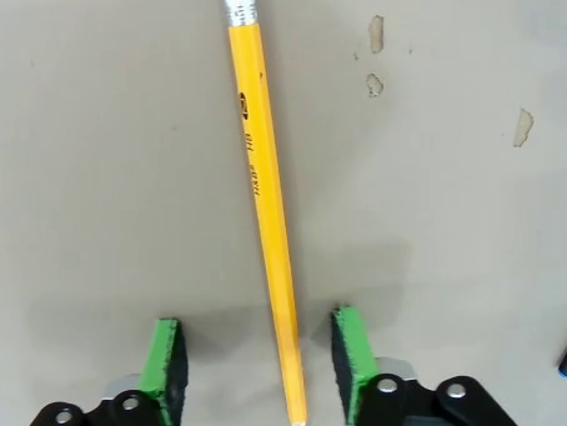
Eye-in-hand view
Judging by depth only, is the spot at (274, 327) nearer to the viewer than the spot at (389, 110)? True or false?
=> false
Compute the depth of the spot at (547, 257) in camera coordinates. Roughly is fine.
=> 16 centimetres
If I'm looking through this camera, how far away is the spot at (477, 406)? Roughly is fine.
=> 9 centimetres
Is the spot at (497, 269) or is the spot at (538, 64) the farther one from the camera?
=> the spot at (497, 269)
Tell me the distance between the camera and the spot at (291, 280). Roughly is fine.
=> 15 centimetres
